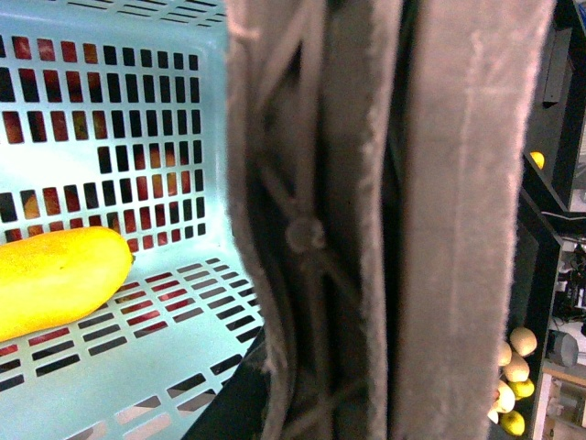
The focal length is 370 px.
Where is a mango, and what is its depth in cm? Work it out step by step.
Position in the image: (58, 275)
Opposite edges: (48, 233), (72, 321)
Size in pixels = √((72 − 48)² + (321 − 233)²) = 91 px
Actual size ≈ 6.1 cm
Depth = focal length × actual size ÷ size in pixels = 370 × 6.1 ÷ 91 = 24.8 cm
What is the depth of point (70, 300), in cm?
23.5
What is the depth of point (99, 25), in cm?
24.2
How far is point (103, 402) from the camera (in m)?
0.203
